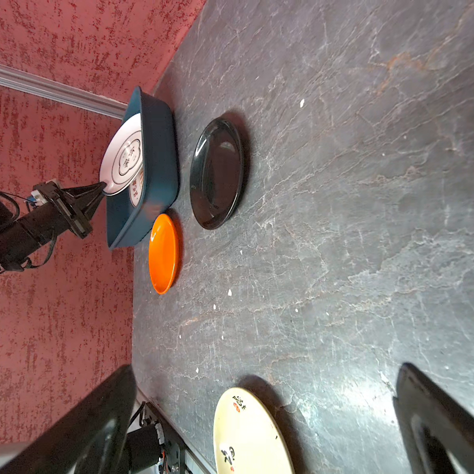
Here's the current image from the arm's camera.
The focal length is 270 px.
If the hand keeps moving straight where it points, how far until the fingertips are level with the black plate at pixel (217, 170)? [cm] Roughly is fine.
Approx. 33 cm
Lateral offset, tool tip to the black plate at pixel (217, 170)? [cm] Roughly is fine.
Left: 6 cm
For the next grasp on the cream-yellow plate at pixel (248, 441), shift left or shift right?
Left
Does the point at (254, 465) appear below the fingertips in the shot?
Yes
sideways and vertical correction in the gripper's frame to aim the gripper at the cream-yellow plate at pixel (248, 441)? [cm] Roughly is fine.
Left: 1 cm, down: 27 cm
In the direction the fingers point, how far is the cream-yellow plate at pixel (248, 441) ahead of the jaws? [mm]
Approx. 117 mm
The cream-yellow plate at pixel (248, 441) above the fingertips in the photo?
No
